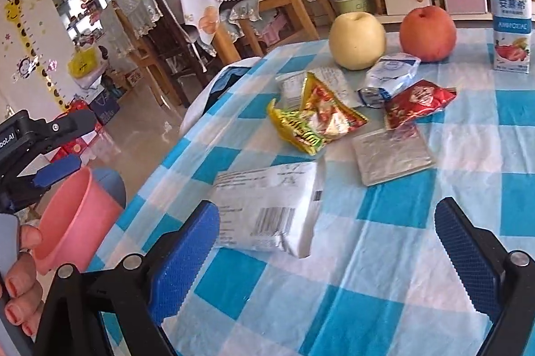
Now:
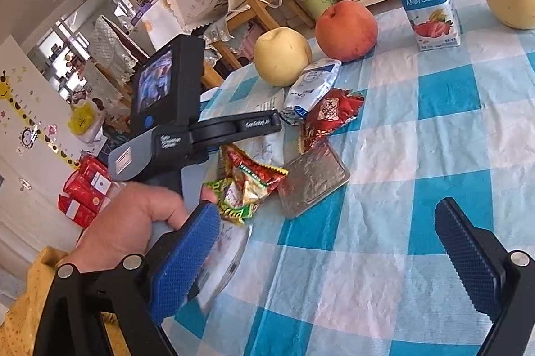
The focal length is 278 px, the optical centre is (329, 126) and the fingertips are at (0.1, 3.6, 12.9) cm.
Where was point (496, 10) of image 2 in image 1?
out of view
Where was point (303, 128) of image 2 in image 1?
[386, 109]
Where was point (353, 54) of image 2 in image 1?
[433, 55]
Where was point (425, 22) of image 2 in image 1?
[508, 45]
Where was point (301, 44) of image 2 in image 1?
[381, 33]
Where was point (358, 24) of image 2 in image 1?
[445, 30]
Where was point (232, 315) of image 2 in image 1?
[289, 295]
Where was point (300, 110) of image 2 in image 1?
[384, 93]
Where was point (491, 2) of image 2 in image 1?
out of view
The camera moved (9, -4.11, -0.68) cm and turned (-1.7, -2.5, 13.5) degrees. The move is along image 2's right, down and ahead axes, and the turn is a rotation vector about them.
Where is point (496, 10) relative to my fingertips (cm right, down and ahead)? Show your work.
Same point in image 1: out of view, so can't triangulate
Depth ~ 22.7 cm
Right of the camera ~ 17.0 cm
Down from the camera ~ -11.8 cm
From the fingertips = (right, down, depth) - fingertips = (17.0, -11.8, 22.7) - (0.1, 3.6, 12.9) = (16.9, -15.4, 9.8) cm
Would closing now pinch that exact spot? no
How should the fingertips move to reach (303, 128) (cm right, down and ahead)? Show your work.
Same point in image 1: (386, 109)
Lens distortion: small
With the camera's turn undone = (386, 109) rotated by (1.7, 2.5, -13.5) degrees = (392, 86)
Disparity in x = 392 - 303 = 89 px
Pixels from centre = 392 - 329 = 63 px
Depth = (focal length * move right - pixels from centre * move ahead) / disparity = (278 * 9 - 63 * (-0.68)) / 89 = (2502 - (-42.84)) / 89 = 2544.84 / 89 = 28.6 cm
Right of the camera = (x - centre x) * depth / focal length = (303 - 329) * 28.6 / 278 = -2.7 cm
Down from the camera = (y - centre y) * depth / focal length = (128 - 126) * 28.6 / 278 = 0.2 cm
From the fingertips = (right, down, depth) - fingertips = (-2.7, 0.2, 28.6) - (0.1, 3.6, 12.9) = (-2.8, -3.4, 15.7) cm
Would closing now pinch that exact spot? no
